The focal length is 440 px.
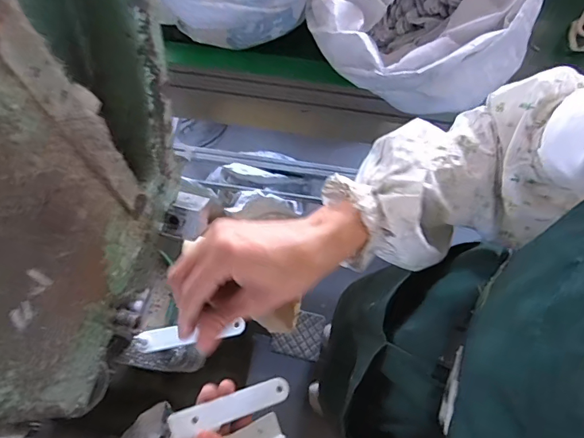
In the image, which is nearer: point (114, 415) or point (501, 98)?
point (501, 98)

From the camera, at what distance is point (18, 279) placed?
11.8cm

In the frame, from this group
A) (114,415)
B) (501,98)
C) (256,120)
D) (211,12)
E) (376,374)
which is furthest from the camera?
(114,415)

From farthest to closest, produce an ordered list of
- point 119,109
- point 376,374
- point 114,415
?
point 114,415
point 376,374
point 119,109

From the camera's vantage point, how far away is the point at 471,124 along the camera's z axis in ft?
1.252

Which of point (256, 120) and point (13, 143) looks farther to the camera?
point (256, 120)

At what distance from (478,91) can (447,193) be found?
0.311 meters

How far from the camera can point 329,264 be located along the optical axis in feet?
1.007

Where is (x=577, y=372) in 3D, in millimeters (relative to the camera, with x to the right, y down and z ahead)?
(112, 60, 170)

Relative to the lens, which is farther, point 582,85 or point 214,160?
point 214,160

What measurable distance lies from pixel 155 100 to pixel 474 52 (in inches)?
19.32

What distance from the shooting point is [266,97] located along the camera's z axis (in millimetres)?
760

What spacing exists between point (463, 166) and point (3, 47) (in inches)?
12.81

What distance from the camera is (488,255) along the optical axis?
457 millimetres

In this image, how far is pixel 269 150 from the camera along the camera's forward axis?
5.205ft

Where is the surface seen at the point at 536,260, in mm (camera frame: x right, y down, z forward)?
(149, 25, 266)

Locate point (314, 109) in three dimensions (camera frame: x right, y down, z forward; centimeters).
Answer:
(4.1, -19.5, 79.0)

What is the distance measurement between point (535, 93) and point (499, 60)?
0.916 feet

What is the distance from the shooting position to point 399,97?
593mm

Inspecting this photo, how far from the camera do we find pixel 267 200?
4.406 feet

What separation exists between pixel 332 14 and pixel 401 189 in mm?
331

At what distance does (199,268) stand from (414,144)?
0.188 metres

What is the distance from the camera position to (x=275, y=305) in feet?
1.013
